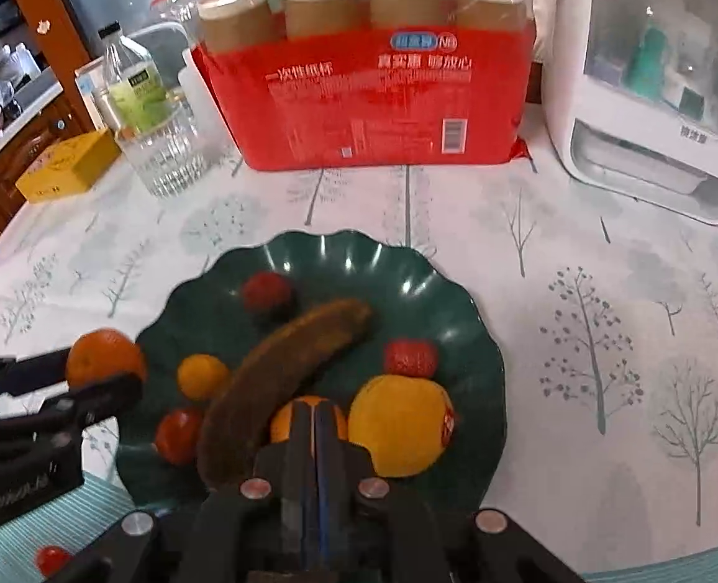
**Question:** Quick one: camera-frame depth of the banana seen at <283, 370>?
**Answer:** 20.1 cm

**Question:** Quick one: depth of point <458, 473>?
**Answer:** 17.8 cm

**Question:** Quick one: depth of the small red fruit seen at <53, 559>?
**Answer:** 14.1 cm

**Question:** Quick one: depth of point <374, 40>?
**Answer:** 23.9 cm

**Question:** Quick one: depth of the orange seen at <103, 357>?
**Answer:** 15.4 cm

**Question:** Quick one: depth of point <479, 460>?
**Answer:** 17.7 cm

